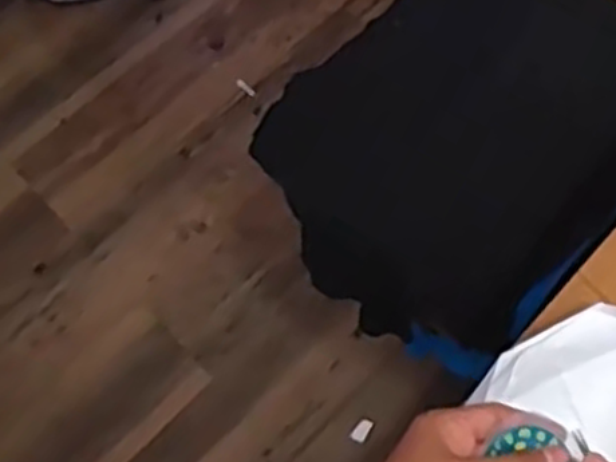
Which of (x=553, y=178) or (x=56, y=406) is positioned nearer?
(x=553, y=178)

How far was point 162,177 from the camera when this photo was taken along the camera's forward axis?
5.751 ft

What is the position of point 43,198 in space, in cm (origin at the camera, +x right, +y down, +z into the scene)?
(-44.4, -6.5, 179.4)

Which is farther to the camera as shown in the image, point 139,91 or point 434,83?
point 139,91

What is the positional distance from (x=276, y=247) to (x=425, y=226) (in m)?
0.612

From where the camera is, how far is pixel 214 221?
1.697m

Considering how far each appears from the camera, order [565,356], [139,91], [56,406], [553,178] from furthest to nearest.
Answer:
[139,91] → [56,406] → [553,178] → [565,356]

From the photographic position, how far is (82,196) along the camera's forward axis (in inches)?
69.91

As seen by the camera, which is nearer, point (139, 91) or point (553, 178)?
point (553, 178)

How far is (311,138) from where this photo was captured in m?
1.071

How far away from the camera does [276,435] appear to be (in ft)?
5.069

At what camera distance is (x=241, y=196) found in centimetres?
170.1

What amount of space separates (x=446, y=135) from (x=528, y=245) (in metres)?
0.159

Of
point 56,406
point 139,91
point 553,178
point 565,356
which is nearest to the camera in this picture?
point 565,356

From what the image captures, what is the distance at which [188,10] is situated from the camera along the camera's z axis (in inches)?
74.82

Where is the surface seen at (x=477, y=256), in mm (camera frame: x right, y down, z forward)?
(193, 31, 1055)

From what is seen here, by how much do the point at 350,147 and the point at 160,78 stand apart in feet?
2.890

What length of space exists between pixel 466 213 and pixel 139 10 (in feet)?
3.546

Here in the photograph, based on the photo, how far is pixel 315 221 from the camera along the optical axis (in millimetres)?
1062

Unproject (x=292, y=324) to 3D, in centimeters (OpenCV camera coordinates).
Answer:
(-1.5, 15.1, 160.1)

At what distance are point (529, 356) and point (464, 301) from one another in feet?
1.233

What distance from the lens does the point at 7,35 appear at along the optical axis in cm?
194.7

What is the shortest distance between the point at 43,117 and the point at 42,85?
0.235 ft
